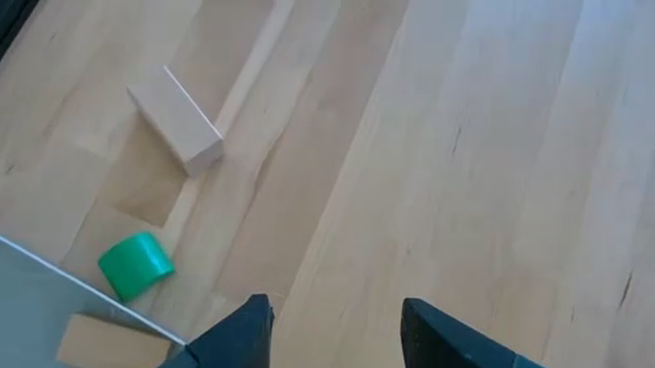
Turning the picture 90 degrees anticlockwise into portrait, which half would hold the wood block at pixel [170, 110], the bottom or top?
Bottom.
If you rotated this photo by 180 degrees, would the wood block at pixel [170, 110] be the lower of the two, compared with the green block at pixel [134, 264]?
Yes.
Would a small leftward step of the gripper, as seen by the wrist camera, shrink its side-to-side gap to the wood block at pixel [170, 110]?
Yes.
